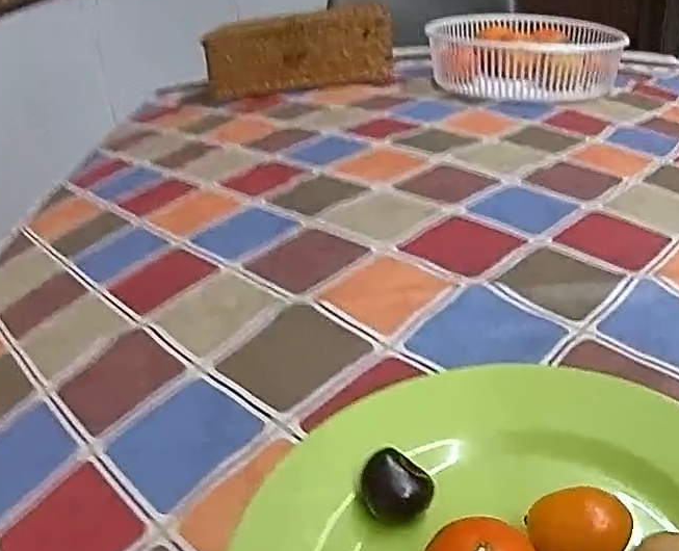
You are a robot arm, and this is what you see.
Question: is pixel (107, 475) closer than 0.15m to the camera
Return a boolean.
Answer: False

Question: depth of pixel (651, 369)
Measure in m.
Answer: Approx. 0.293m.

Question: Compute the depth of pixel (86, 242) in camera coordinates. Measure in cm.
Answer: Approx. 52.8cm.

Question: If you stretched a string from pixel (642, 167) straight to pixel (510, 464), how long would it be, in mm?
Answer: Approx. 388mm.

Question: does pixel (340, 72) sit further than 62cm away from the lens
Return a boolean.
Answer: True

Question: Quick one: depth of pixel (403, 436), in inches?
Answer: Approx. 10.2in.

